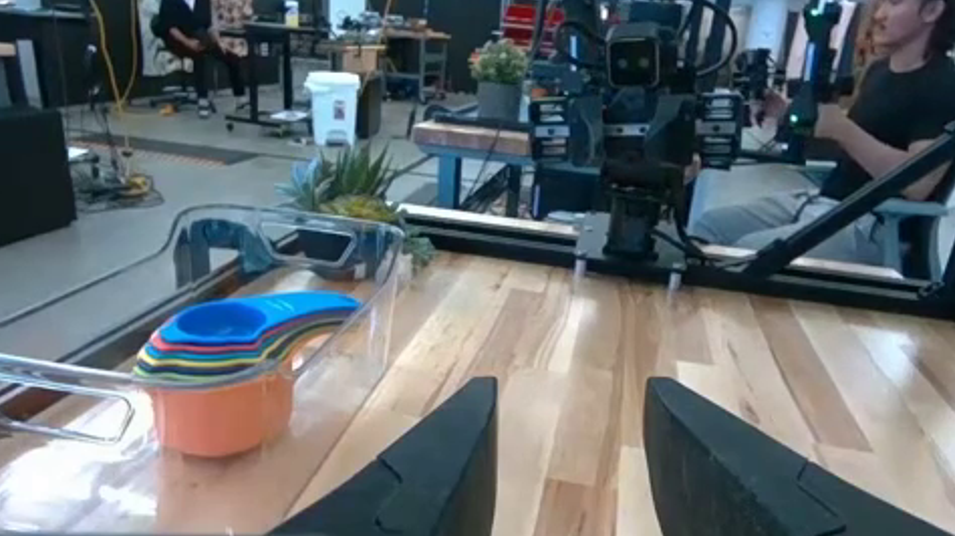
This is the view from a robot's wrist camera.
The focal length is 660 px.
Question: What lateral and vertical jog brings the TCP onto the line toward the basket @ (69, 414)? Answer in a sentence.
Answer: The horizontal and vertical correction to target the basket @ (69, 414) is 298 millimeters to the left and 156 millimeters down.

Question: How far forward must the end effector still travel before its fingertips draw level with the basket @ (69, 414)? Answer in a sentence.
Answer: The forward distance from the fingertips along the gripper's pointing direction to the basket @ (69, 414) is 263 millimeters.

